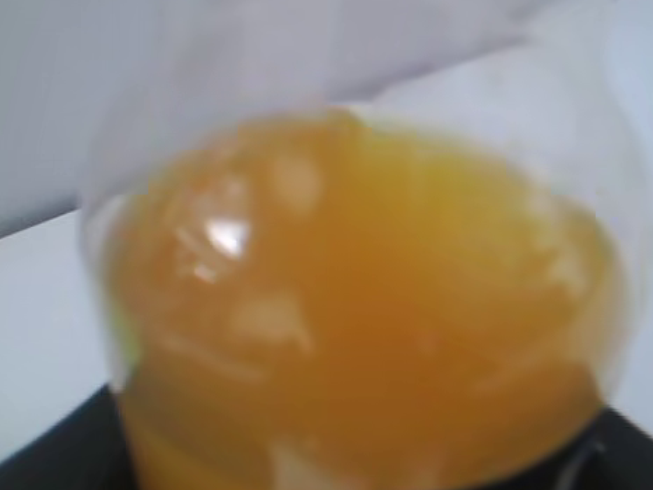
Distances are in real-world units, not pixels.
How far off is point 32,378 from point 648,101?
276 mm

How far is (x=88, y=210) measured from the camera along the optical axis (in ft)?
0.853

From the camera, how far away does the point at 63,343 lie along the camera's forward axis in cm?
21.6

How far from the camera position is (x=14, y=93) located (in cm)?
23.1

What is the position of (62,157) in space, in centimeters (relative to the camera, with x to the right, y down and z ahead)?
(-9.8, -3.2, 25.4)

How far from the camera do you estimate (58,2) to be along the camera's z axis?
0.730ft

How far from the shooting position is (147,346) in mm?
216

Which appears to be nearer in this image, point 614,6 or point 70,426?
point 70,426

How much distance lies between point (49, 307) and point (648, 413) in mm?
183

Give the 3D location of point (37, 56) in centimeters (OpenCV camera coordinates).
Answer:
(-9.7, -6.3, 22.9)

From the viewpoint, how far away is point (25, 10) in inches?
8.57

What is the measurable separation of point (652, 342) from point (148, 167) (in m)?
0.190

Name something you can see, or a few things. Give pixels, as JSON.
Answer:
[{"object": "bottle", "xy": [369, 303]}]

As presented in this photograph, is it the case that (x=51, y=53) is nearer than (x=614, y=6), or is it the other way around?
(x=51, y=53)

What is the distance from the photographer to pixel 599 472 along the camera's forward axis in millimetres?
77

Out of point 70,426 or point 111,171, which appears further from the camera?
point 111,171

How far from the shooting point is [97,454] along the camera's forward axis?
0.081 metres

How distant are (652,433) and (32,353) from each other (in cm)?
17.8
